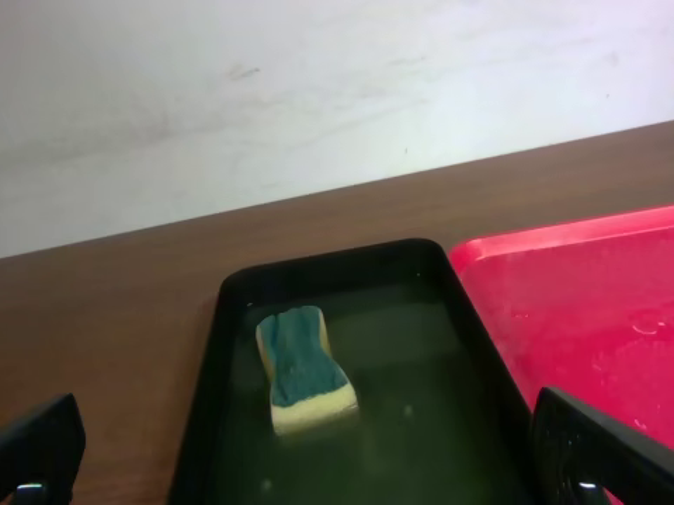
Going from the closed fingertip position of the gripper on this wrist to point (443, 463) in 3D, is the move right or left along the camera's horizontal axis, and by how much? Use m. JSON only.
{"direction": "right", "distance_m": 0.065}

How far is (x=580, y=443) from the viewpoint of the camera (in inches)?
3.19

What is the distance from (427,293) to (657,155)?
36.3cm

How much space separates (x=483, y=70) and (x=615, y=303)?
13.63 inches

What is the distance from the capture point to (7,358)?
0.41 meters

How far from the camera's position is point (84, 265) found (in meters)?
0.56

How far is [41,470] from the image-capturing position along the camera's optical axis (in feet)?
0.26

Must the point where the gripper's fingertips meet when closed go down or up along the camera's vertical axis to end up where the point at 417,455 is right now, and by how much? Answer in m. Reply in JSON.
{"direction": "down", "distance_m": 0.083}

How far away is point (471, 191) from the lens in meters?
0.55

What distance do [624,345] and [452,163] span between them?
0.37 m

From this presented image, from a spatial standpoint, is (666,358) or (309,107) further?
(309,107)

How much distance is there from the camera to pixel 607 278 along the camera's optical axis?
1.212 ft

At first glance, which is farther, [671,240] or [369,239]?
[369,239]

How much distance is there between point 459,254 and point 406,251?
0.05 meters

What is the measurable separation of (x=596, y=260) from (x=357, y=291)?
20.1 cm

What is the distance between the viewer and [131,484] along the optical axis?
0.28 m

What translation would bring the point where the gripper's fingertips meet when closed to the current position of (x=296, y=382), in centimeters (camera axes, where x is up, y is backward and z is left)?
(-4.9, -19.6, 2.0)

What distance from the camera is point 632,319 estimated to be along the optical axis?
12.95 inches

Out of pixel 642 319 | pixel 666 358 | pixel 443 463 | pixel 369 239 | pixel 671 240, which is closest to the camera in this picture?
pixel 443 463

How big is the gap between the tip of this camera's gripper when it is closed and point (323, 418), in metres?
0.20

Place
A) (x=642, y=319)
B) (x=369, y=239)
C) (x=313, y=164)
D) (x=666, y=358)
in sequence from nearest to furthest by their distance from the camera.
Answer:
(x=666, y=358)
(x=642, y=319)
(x=369, y=239)
(x=313, y=164)

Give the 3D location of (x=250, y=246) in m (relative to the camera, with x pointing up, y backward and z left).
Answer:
(0.007, -0.522, 0.100)

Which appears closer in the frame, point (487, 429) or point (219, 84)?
point (487, 429)

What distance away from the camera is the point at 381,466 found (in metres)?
0.26

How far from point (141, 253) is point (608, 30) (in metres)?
0.63

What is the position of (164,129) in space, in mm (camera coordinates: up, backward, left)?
(155, -564, 218)

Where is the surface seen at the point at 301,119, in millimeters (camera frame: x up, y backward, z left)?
(168, -575, 46)
